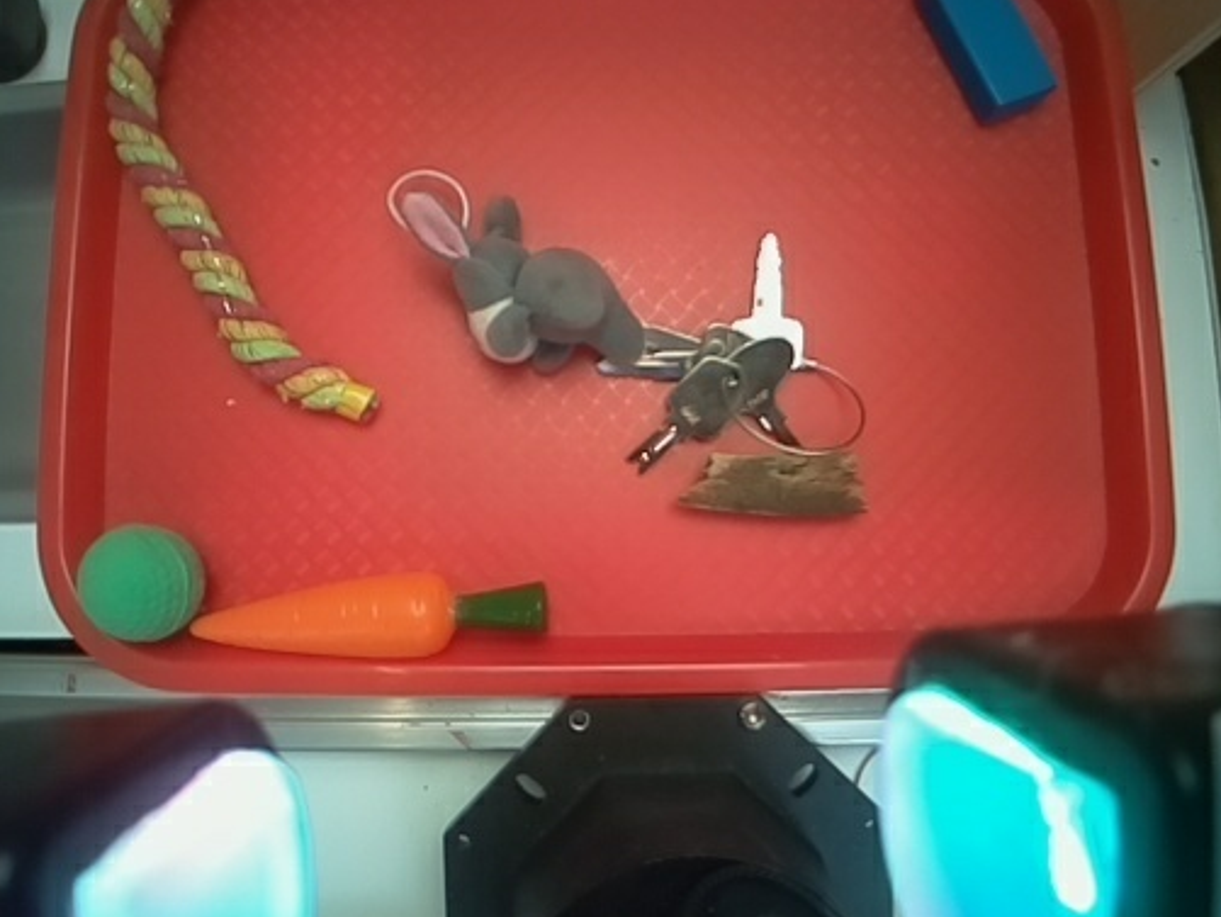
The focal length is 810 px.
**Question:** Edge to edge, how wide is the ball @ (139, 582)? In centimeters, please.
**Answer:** 4 cm

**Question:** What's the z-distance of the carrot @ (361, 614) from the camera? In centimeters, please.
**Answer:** 27 cm

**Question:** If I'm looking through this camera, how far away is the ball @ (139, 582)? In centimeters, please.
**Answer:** 25 cm

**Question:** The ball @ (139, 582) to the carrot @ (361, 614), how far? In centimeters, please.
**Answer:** 7 cm

